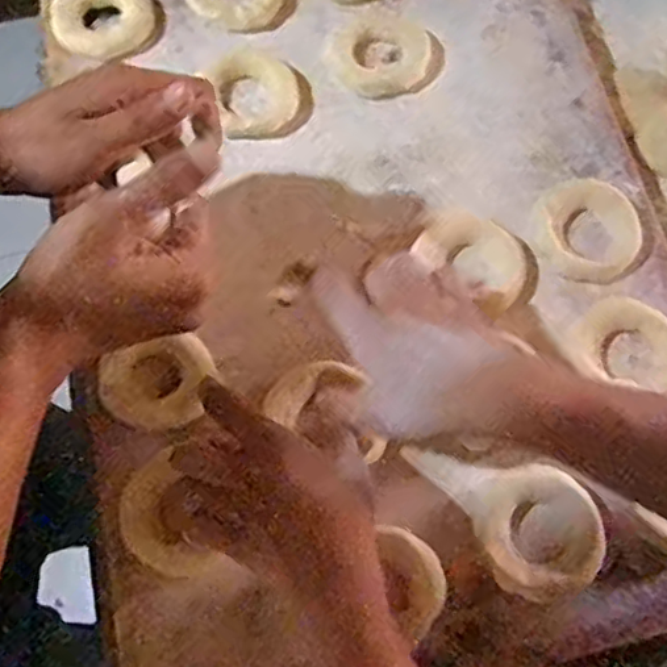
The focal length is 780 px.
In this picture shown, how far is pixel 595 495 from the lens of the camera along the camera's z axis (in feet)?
1.611

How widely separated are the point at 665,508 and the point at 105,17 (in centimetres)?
55.8

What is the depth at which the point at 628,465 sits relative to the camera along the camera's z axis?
487 mm

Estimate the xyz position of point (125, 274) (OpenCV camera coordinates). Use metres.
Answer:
(-0.105, -0.030, 0.405)

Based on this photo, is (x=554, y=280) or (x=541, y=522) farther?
(x=554, y=280)

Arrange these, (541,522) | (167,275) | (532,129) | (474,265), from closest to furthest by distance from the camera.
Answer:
(167,275) → (541,522) → (474,265) → (532,129)

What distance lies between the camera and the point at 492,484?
0.507m

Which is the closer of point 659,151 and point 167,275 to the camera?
point 167,275

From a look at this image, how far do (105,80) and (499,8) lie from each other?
1.181 ft

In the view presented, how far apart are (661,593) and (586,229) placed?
0.846 ft

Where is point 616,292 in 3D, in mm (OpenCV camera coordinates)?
(201, -29, 547)

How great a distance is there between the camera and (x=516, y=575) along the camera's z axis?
47.5cm

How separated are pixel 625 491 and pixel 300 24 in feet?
1.418

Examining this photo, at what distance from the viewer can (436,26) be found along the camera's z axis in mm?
645

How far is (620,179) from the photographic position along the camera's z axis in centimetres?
59.2

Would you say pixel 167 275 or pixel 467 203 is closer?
pixel 167 275

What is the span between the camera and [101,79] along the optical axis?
435 mm

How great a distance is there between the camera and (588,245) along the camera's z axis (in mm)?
564

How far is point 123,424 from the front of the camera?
0.537 metres

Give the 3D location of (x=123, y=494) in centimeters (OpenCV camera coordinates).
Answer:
(-13.5, 10.4, 51.0)

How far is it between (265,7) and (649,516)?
48.0 cm

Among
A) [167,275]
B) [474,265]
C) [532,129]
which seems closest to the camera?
[167,275]

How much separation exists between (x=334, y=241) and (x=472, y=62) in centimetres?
19.2
